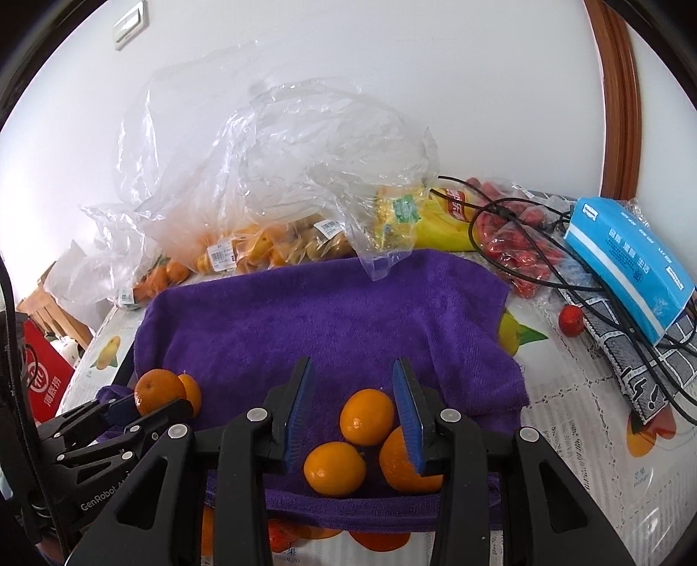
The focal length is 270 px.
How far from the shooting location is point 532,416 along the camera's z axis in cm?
13.9

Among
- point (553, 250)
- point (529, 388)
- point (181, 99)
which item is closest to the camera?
point (529, 388)

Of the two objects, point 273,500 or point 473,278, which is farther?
point 473,278

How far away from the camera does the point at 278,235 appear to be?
316mm

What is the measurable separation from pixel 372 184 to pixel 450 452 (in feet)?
0.730

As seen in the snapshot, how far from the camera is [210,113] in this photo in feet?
0.971

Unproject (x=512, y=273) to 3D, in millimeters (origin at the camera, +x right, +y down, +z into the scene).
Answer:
(132, -19, 194)

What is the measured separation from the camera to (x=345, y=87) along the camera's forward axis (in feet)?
0.925

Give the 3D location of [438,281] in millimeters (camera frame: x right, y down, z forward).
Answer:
(69, -12, 210)

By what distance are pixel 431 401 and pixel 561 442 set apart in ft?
0.434

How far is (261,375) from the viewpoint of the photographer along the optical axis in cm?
20.6

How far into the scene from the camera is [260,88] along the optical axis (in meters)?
0.277

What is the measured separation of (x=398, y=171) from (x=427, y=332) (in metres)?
0.133

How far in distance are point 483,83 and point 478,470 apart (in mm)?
426

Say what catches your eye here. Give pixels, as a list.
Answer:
- blue tissue pack (627, 265)
- desk (579, 392)

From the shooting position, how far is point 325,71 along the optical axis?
26.6cm

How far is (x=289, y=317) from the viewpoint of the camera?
0.254 meters

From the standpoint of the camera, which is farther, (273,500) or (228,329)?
(228,329)
